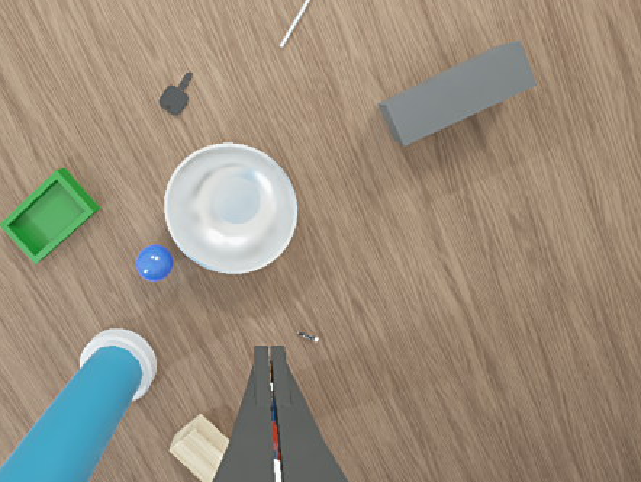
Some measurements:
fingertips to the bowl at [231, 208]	0.311 metres.
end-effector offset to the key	0.082 metres left; 0.082 metres up; 0.323 metres forward.
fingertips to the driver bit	0.044 metres right; 0.160 metres up; 0.310 metres forward.
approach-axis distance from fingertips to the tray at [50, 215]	0.336 metres.
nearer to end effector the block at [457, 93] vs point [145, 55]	The block at [457, 93].
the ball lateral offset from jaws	0.107 metres left.
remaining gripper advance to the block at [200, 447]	0.272 metres.
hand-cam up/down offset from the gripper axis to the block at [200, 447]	0.323 metres down.
